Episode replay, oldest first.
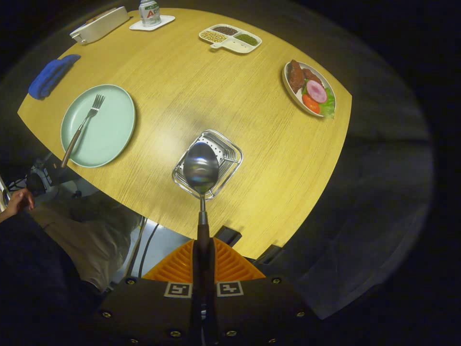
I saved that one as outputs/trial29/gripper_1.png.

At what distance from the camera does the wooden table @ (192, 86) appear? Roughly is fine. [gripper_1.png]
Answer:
Approx. 29 cm.
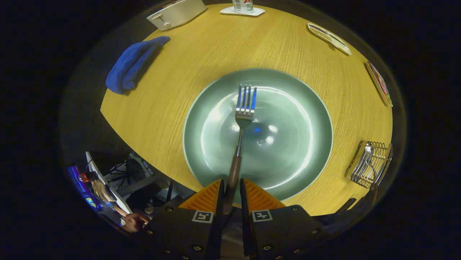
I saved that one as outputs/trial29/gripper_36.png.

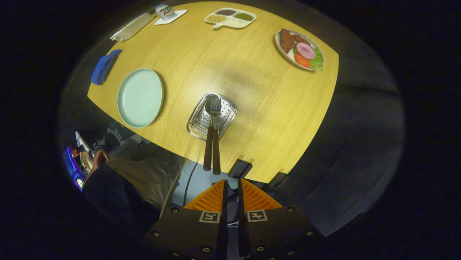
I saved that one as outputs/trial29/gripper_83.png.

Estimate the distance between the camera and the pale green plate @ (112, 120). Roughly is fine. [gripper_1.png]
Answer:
Approx. 25 cm.
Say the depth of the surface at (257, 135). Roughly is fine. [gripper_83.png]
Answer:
Approx. 35 cm.
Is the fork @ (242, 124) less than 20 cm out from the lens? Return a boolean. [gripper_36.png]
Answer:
True
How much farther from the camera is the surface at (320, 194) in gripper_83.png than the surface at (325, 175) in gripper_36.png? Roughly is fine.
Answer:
30 cm.
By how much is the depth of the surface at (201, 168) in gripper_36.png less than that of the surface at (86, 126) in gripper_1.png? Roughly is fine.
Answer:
8 cm.
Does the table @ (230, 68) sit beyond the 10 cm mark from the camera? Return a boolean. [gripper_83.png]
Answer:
True
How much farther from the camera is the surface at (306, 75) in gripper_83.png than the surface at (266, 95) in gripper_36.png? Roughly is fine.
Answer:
13 cm.
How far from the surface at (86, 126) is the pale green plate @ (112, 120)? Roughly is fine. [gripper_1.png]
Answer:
Approx. 8 cm.
